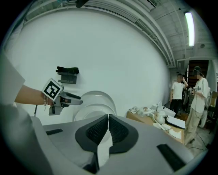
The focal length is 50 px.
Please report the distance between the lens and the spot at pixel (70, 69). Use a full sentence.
Measured from the camera, the spot at pixel (70, 69) is 14.0 in away.
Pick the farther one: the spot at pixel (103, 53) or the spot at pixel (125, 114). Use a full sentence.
Of the spot at pixel (103, 53) and the spot at pixel (125, 114), the one with the larger depth is the spot at pixel (125, 114).
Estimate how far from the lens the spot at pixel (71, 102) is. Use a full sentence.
From the viewpoint of this photo, the spot at pixel (71, 102) is 8.2 in away.
